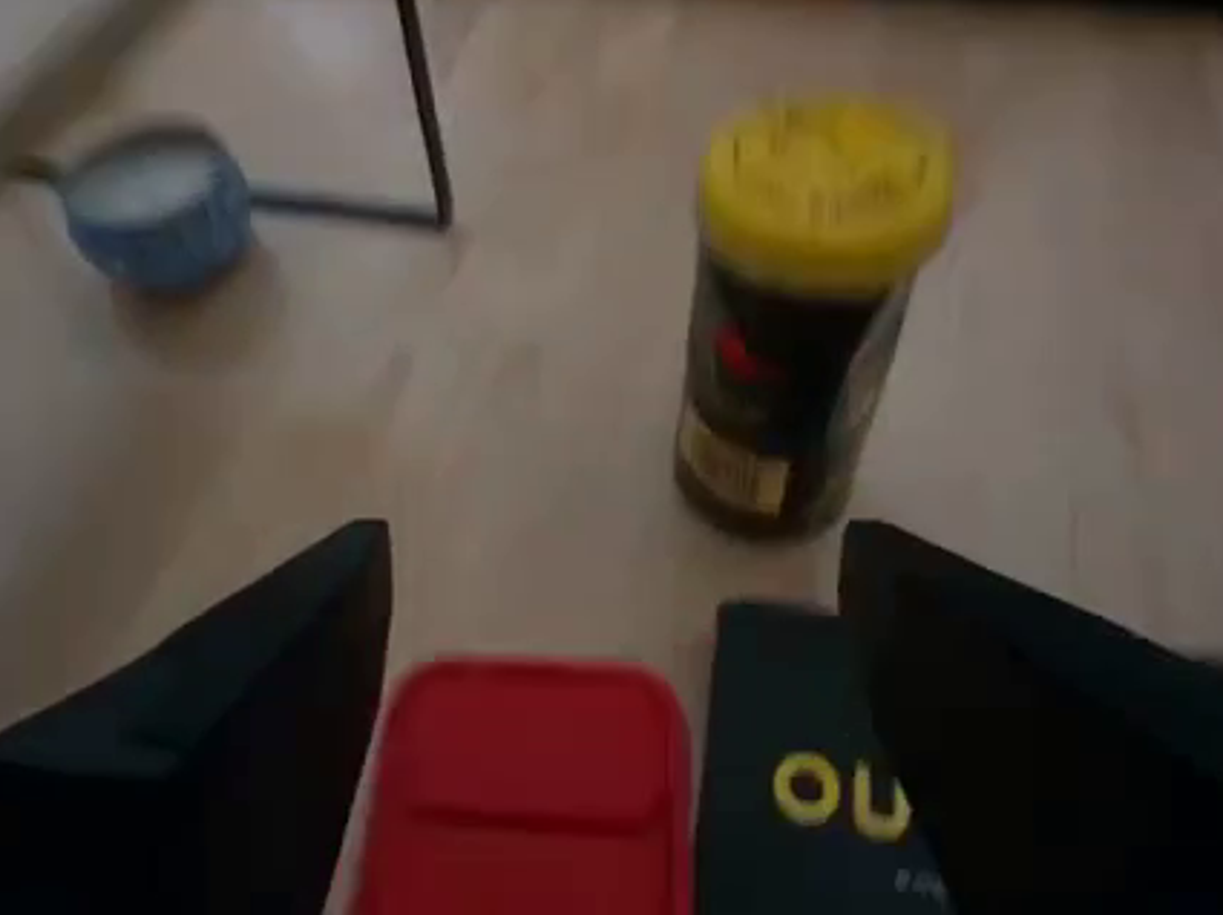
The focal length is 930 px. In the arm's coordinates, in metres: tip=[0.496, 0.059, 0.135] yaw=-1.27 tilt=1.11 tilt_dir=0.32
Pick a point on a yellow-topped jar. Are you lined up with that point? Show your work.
Yellow-topped jar: pixel (810, 306)
Going straight down, the gripper lands at: (614, 727)
Offset right in the image ≈ 0.042 m
Offset up in the image ≈ 0.076 m
Image right, in the arm's axes = (cos(yaw), sin(yaw)) = (cos(-1.27), sin(-1.27)) = (0.296, -0.955)
Image up, in the arm's axes = (-sin(yaw), cos(yaw)) = (0.955, 0.296)
Move = offset right * image right + offset up * image up = 0.042 * (0.296, -0.955) + 0.076 * (0.955, 0.296) = (0.085, -0.018) m
Target = tip + move = (0.496, 0.059) + (0.085, -0.018) = (0.581, 0.041) m
Length of the move = sqrt(0.085^2 + (-0.018)^2) = 0.087 m
Lined up (within 0.02 m)? 0.087 >= 0.02, so no
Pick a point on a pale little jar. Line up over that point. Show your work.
Pale little jar: pixel (156, 199)
Going straight down, the gripper lands at: (614, 727)
Offset right in the image ≈ -0.138 m
Offset up in the image ≈ 0.198 m
Image right, in the arm's axes = (cos(yaw), sin(yaw)) = (cos(-1.27), sin(-1.27)) = (0.296, -0.955)
Image up, in the arm's axes = (-sin(yaw), cos(yaw)) = (0.955, 0.296)
Move = offset right * image right + offset up * image up = -0.138 * (0.296, -0.955) + 0.198 * (0.955, 0.296) = (0.148, 0.190) m
Target = tip + move = (0.496, 0.059) + (0.148, 0.190) = (0.644, 0.249) m
Length of the move = sqrt(0.148^2 + 0.190^2) = 0.241 m
Already lined up (within 0.02 m)? 0.241 >= 0.02, so no
